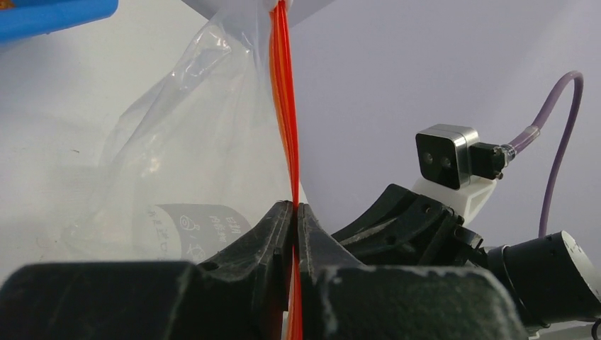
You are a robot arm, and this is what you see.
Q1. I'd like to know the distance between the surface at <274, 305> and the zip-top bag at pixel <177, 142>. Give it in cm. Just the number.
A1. 44.5

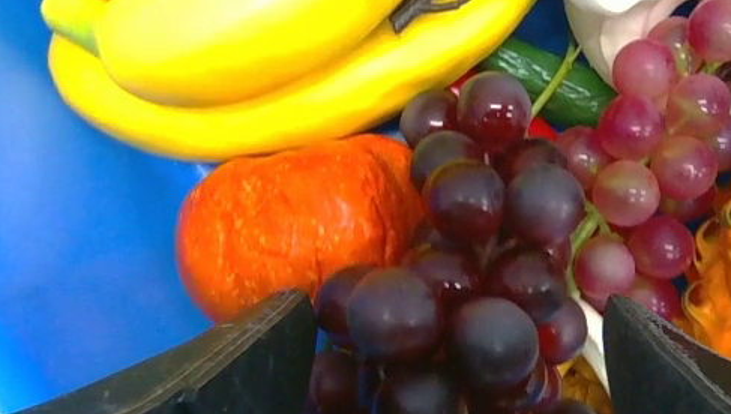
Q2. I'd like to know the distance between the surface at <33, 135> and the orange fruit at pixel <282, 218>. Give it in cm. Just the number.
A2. 7.7

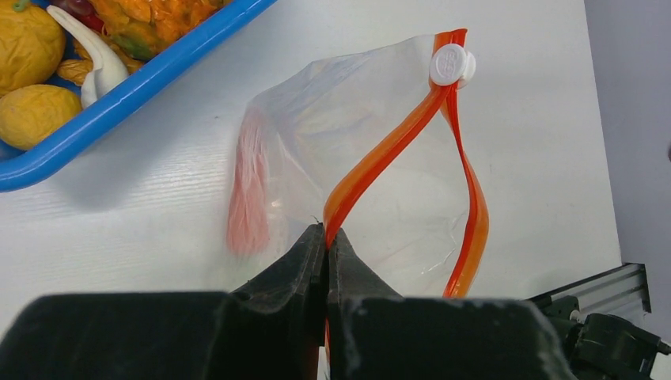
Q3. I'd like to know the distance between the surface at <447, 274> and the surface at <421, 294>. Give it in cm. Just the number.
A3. 5.0

